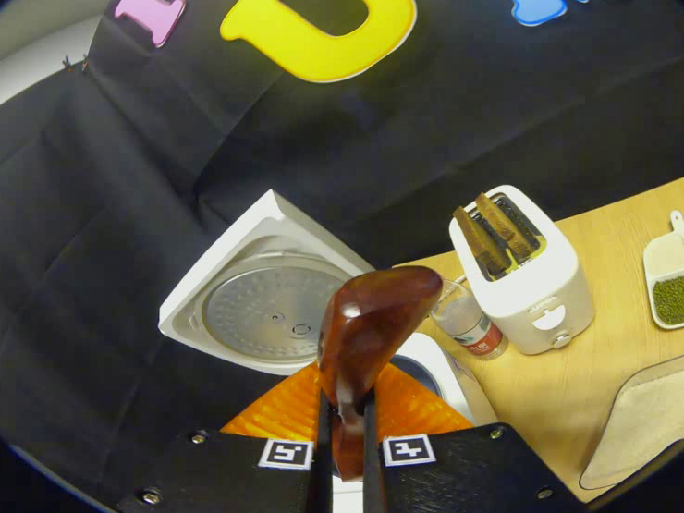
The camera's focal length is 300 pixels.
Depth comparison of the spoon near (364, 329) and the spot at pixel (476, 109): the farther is the spot at pixel (476, 109).
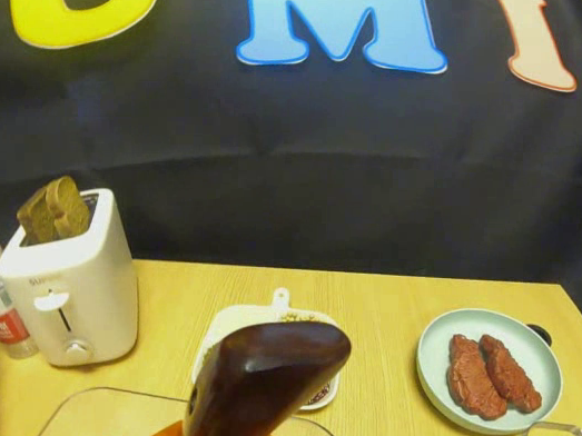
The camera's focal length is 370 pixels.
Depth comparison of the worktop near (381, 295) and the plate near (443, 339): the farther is the worktop.
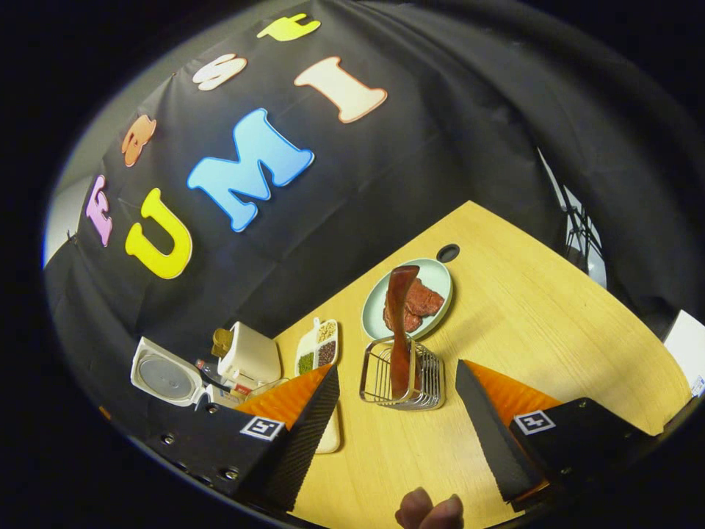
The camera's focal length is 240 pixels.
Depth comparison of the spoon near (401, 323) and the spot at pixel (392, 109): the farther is the spot at pixel (392, 109).
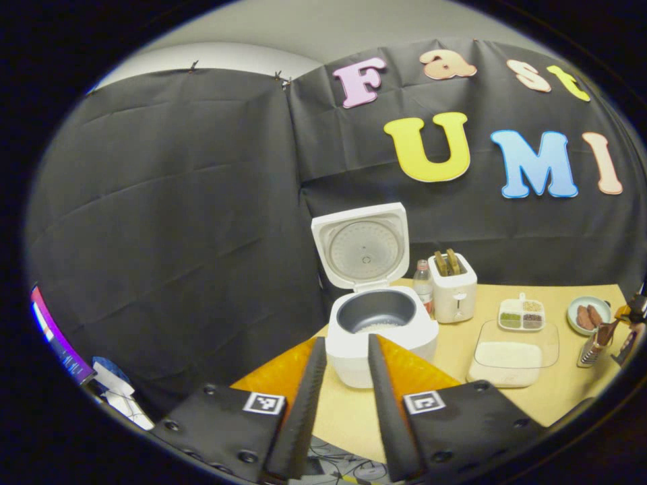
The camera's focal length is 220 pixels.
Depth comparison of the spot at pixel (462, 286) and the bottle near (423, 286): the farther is the bottle near (423, 286).
